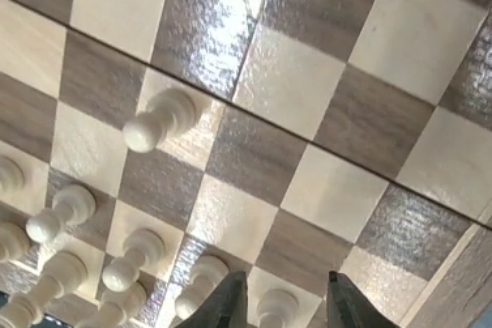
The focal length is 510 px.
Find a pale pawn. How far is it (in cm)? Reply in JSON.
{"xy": [73, 203], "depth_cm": 20.1}
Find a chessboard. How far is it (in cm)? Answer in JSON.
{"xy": [371, 79], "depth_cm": 15.8}
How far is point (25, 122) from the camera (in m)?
0.20
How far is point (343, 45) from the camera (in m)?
0.15
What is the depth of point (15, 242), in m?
0.22
